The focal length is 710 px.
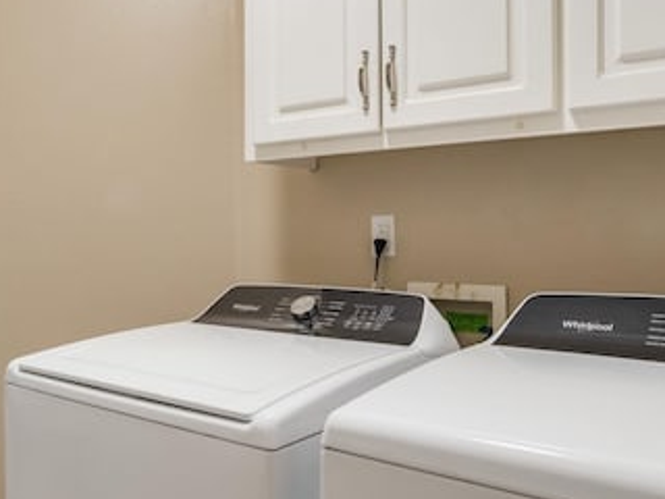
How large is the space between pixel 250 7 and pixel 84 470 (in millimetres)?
1094

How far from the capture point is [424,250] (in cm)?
178

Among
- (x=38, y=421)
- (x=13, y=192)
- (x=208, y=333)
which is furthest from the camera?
(x=13, y=192)

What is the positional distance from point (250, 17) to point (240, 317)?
2.33 ft

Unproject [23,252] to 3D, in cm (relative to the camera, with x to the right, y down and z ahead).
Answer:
(-94, 1, 205)

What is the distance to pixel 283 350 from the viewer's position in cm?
137

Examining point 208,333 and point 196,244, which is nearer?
point 208,333

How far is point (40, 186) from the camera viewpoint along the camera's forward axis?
2.05 m

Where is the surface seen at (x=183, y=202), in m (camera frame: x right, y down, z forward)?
(-0.45, -0.14, 2.09)

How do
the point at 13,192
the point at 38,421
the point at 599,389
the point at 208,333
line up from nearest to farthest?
the point at 599,389, the point at 38,421, the point at 208,333, the point at 13,192

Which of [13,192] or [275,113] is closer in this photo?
[275,113]

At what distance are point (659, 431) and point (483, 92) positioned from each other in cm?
75

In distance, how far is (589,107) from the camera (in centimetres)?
128

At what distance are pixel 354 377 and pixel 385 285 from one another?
0.70 m

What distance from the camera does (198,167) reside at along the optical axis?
6.87 ft

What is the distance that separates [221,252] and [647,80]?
4.14ft

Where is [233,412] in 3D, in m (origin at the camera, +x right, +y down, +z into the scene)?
(-0.14, 0.23, 0.99)

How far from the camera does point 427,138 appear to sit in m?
1.47

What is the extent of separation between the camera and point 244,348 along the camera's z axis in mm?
1391

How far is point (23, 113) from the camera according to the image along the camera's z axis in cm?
205

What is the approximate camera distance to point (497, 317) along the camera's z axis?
167 centimetres

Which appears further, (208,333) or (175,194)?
(175,194)

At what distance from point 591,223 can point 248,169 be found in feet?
3.19
